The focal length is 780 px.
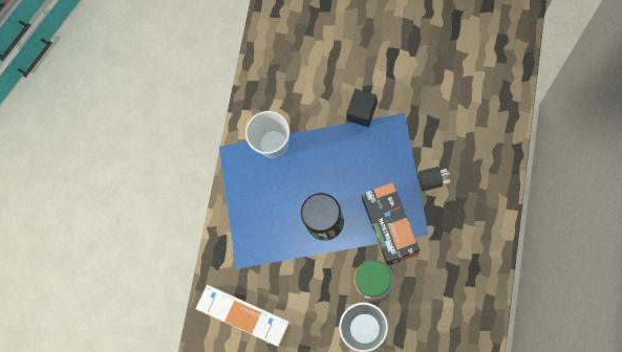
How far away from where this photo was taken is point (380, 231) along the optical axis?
1440 mm

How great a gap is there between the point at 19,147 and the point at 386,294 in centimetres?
143.0

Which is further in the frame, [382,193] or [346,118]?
[346,118]

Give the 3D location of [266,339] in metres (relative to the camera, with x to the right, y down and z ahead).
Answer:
(-0.081, 0.303, 1.448)

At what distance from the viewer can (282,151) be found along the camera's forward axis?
1524 millimetres

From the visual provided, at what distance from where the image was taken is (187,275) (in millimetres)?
2241

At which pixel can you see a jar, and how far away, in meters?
(373, 281), 1.387 meters

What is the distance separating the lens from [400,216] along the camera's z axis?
144.3 cm

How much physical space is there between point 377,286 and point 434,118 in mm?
378

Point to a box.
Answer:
[390, 224]

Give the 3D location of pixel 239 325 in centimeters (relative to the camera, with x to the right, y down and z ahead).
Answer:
(-13.2, 27.8, 145.9)

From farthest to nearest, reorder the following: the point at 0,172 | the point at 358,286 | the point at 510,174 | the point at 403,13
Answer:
the point at 0,172, the point at 403,13, the point at 510,174, the point at 358,286

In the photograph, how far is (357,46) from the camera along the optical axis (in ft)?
5.262

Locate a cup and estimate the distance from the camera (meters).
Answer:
(363, 327), 1.472 meters

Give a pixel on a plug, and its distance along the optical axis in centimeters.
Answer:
[432,178], 148.2 centimeters

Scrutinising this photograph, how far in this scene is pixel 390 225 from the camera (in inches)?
56.72

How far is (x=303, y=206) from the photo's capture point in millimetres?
1427

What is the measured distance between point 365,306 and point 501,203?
1.114ft

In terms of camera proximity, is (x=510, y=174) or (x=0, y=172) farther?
(x=0, y=172)

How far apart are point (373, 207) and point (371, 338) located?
0.248 m

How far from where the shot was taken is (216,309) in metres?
1.470
